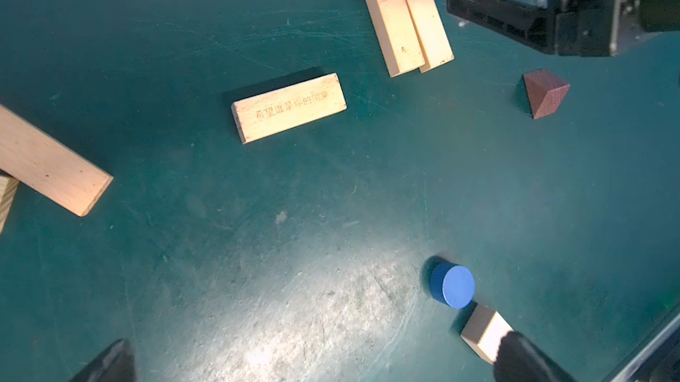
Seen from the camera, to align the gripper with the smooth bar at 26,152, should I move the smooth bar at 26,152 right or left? right
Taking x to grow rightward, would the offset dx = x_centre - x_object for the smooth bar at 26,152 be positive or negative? positive
